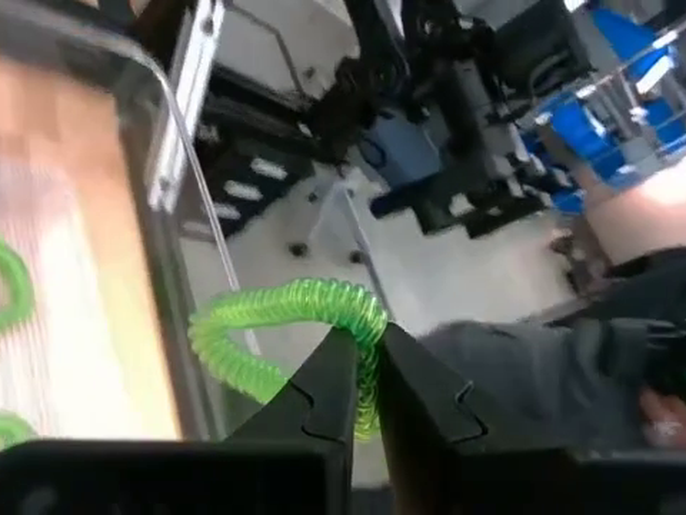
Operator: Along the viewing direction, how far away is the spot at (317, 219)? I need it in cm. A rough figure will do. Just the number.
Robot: 183
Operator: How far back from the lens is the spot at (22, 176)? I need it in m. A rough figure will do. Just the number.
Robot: 0.27
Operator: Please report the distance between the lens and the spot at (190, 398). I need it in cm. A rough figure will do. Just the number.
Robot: 28
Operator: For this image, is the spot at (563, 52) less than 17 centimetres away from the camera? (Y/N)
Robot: N
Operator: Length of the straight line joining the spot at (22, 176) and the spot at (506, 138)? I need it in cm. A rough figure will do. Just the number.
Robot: 38
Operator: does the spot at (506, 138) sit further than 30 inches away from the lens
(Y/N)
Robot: N
